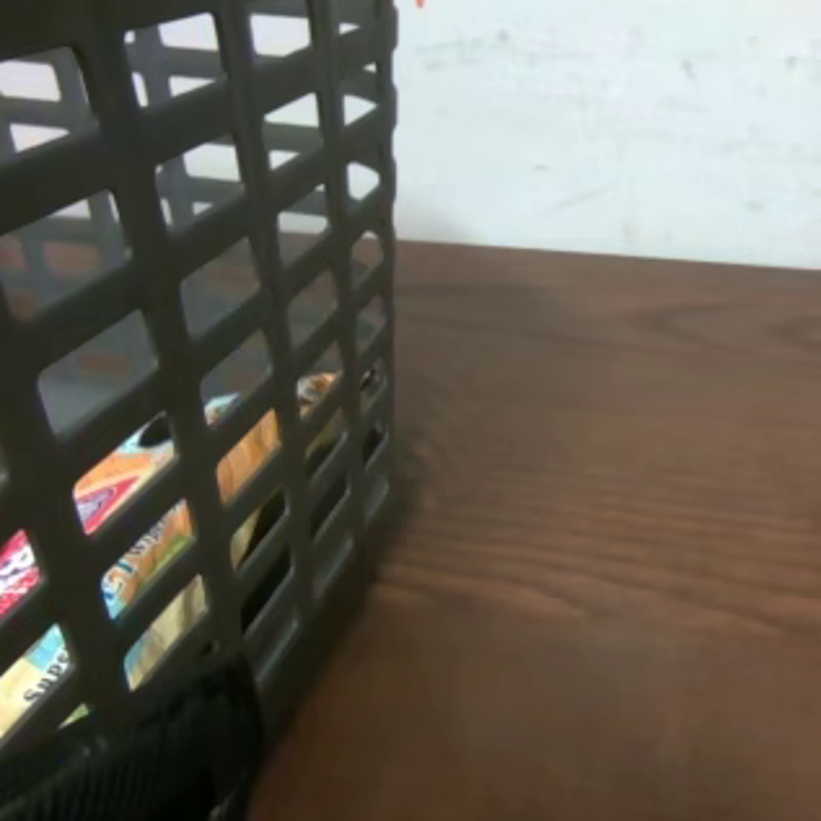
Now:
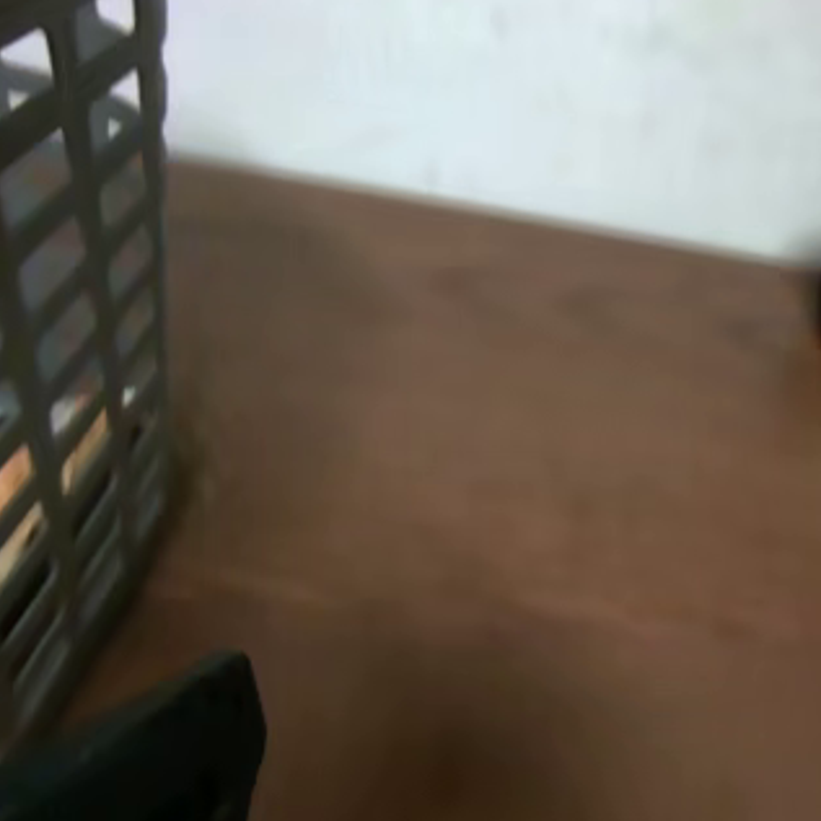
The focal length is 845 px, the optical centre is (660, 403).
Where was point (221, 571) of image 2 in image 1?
[444, 578]
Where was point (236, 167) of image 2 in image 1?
[451, 247]
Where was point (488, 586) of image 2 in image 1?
[724, 594]
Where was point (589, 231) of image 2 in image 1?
[790, 274]
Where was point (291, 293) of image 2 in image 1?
[504, 341]
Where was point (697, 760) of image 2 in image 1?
out of view
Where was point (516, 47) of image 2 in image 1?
[707, 91]
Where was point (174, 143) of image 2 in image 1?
[398, 231]
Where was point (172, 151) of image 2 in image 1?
[395, 239]
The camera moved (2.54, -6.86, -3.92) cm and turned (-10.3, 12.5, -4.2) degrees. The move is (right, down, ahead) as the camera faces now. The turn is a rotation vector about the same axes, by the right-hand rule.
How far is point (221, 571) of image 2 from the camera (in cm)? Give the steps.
In image 1: (444, 578)
Lens distortion: small
With the camera's turn undone = (444, 578) rotated by (10.3, -12.5, 4.2) degrees = (231, 407)
Disparity in y = 407 - 571 = -164 px
Pixels from centre = 407 - 403 = 4 px
Depth = (focal length · move down - pixels from centre · move ahead) / disparity = (845 · (-6.86) - 4 · (-3.92)) / (-164) = (-5796.7 - (-15.68)) / (-164) = -5781.02 / (-164) = 35.3 cm
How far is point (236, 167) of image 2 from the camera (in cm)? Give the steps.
In image 1: (451, 247)
Lens distortion: small
With the camera's turn undone = (451, 247) rotated by (10.3, -12.5, 4.2) degrees = (242, 36)
Disparity in y = 36 - 167 = -131 px
Pixels from centre = 36 - 403 = -367 px
Depth = (focal length · move down - pixels from centre · move ahead) / disparity = (845 · (-6.86) - (-367) · (-3.92)) / (-131) = (-5796.7 - 1438.64) / (-131) = -7235.34 / (-131) = 55.2 cm
